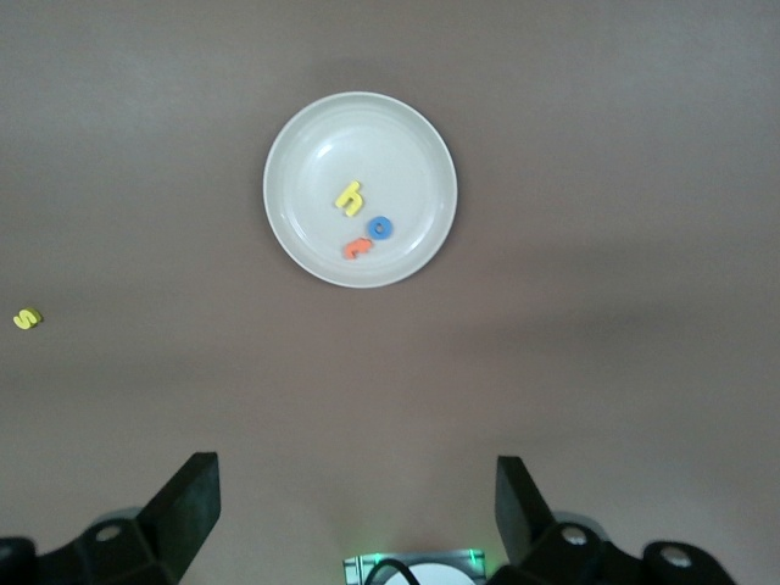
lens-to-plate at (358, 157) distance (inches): 19
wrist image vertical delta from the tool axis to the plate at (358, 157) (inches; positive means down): -6
